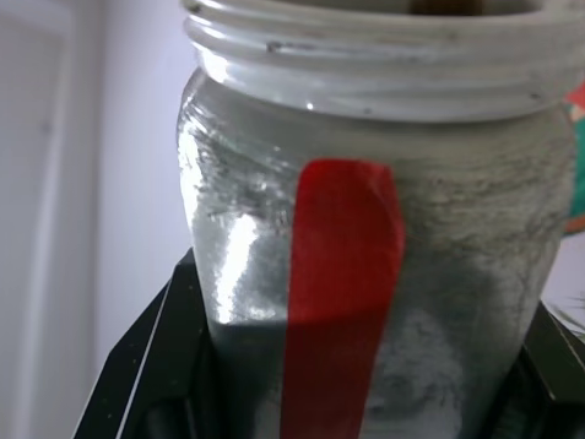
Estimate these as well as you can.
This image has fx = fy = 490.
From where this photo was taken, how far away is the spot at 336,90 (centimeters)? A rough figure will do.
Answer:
The spot at 336,90 appears at a camera distance of 5 cm.
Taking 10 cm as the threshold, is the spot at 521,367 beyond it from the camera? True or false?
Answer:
False
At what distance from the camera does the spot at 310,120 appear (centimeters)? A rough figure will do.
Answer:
The z-distance from the camera to the spot at 310,120 is 6 cm.
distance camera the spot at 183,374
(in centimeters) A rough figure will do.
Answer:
Along the camera's viewing axis, the spot at 183,374 is 6 cm out.
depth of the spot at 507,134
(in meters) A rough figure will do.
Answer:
The spot at 507,134 appears at a camera distance of 0.06 m.
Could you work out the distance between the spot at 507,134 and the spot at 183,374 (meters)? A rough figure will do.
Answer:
The actual distance between the spot at 507,134 and the spot at 183,374 is close to 0.05 m.
